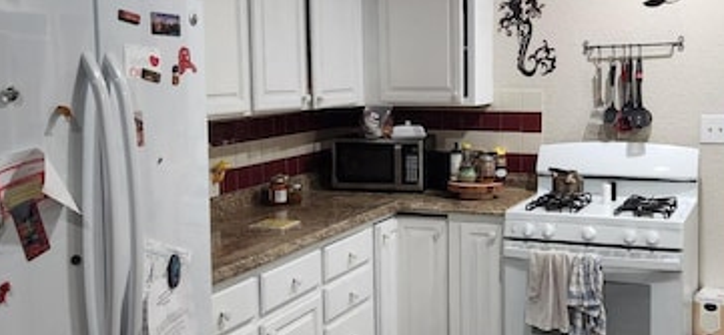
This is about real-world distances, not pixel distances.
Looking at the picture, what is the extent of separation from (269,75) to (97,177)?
150 cm

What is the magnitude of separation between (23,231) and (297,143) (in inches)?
93.8

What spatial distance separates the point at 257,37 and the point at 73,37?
144 cm

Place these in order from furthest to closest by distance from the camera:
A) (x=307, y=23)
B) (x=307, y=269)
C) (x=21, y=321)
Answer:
1. (x=307, y=23)
2. (x=307, y=269)
3. (x=21, y=321)

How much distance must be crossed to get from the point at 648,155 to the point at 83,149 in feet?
8.56

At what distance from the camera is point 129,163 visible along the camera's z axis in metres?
1.80

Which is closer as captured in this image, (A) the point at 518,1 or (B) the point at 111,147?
(B) the point at 111,147

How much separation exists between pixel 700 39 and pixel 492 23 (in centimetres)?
95

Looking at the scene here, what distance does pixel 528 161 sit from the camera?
3972mm

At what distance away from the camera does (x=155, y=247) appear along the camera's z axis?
1910 mm

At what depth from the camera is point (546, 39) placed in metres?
3.84

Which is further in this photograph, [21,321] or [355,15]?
[355,15]

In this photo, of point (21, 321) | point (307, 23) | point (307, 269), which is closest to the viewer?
point (21, 321)

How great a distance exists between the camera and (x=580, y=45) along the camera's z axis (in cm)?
377

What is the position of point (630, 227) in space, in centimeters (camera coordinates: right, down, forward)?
(101, 23, 309)

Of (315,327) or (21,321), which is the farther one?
(315,327)

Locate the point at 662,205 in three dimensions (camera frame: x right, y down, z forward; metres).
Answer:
(1.21, 0.15, 3.30)

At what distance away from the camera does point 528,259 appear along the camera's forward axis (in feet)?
10.7

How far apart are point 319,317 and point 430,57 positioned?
4.52 feet

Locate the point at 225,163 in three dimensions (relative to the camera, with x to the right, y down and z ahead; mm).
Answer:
(-535, -16, 3378)

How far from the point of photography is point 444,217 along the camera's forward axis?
3540mm

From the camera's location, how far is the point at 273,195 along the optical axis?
3620 millimetres

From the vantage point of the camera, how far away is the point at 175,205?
1.99 metres
